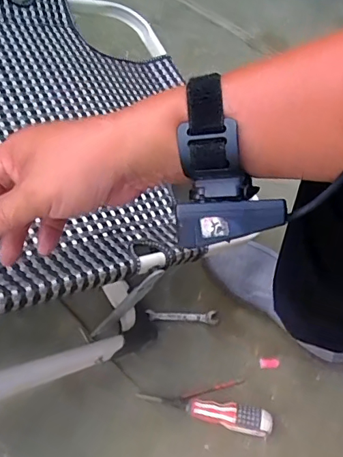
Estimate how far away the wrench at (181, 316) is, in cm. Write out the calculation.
Edge pixels: (147, 316), (218, 318)
Physical span across the line of sight ≈ 11.1 cm
Apparent span = √((218 − 147)² + (318 − 316)²) = 71 px
Focal length ≈ 460 px
Distance from the camera = focal length × physical span ÷ apparent span = 460 × 11.1 ÷ 71 = 71.9 cm
